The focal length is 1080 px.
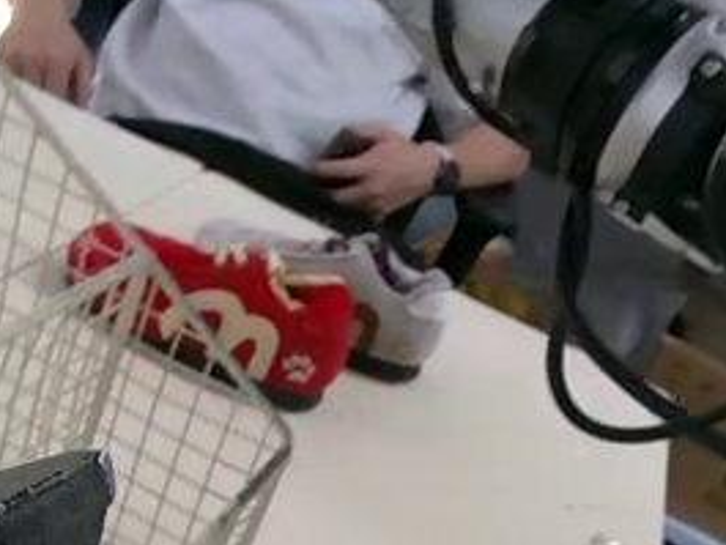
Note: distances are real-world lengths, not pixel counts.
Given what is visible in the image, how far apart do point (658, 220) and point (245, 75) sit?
927mm

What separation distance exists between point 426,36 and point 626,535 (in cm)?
35.3

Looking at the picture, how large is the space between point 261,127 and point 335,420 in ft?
2.163

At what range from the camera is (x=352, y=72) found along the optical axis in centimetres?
124.6

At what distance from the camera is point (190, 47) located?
1225 millimetres

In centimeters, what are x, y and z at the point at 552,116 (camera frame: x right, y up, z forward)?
(5.7, 4.7, 33.4)

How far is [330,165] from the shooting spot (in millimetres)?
1139

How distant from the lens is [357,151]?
117.9 centimetres

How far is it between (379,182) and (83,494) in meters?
1.057

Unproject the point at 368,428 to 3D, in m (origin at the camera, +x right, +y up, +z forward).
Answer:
(0.003, -0.086, 0.592)

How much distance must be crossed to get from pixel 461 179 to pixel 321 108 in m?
0.175

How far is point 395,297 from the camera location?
63.4cm

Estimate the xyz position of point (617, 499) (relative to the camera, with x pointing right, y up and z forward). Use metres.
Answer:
(0.153, -0.136, 0.634)

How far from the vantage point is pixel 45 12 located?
3.714 ft

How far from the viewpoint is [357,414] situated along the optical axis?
23.58 inches

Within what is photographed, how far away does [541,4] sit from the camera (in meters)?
0.331

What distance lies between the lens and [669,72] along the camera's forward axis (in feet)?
1.025
